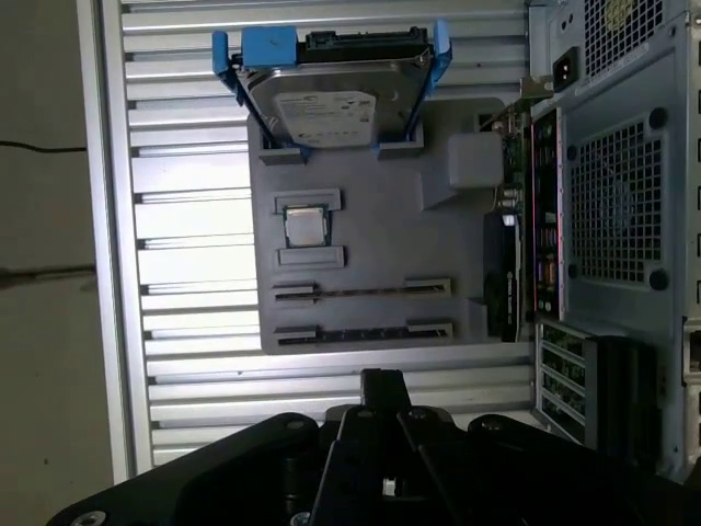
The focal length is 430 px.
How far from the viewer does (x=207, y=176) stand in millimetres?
368

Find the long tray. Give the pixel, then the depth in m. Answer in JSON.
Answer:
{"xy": [372, 218], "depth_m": 0.362}

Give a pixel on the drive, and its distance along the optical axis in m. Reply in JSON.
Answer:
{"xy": [330, 105], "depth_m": 0.260}

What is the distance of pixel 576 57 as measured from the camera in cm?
31.0

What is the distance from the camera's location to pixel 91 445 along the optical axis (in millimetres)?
1203

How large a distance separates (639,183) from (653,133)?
0.088 feet

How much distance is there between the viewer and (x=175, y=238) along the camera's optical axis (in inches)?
14.61

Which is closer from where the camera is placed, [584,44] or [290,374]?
[584,44]

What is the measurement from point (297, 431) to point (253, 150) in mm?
297

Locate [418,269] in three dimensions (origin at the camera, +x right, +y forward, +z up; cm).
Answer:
(5.7, 36.5, -0.1)

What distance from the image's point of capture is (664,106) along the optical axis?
0.694ft

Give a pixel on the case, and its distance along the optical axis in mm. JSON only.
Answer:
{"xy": [620, 218], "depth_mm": 249}

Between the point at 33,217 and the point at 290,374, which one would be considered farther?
the point at 33,217

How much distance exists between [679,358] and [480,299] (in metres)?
0.16

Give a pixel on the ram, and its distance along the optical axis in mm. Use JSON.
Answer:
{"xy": [362, 332], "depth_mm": 366}

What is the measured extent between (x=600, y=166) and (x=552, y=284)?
97mm

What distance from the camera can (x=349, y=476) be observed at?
0.08 m

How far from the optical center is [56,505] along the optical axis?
1240mm

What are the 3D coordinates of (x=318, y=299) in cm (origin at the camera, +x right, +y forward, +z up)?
(-2.8, 36.4, -2.6)

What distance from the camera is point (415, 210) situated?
14.26 inches

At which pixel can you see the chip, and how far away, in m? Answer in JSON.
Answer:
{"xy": [305, 227], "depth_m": 0.354}

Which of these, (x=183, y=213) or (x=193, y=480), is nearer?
(x=193, y=480)
